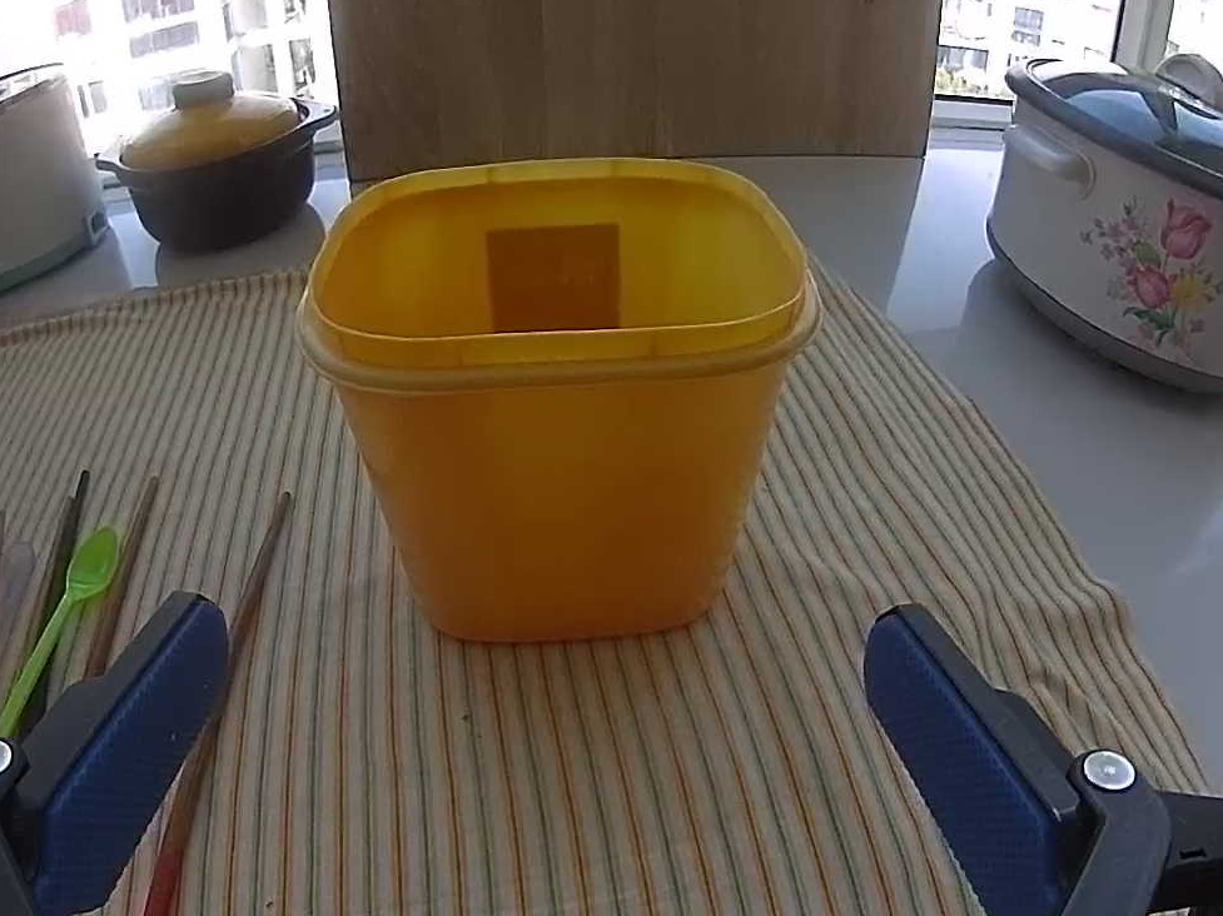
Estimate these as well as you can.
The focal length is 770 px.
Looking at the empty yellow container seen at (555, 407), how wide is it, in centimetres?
About 11.6 cm, judging by the image.
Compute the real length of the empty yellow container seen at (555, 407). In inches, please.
I make the empty yellow container seen at (555, 407) about 6.8 in.
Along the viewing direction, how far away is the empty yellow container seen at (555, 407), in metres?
Around 0.190 m.
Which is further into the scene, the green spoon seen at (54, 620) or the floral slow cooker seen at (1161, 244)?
The floral slow cooker, I'd say.
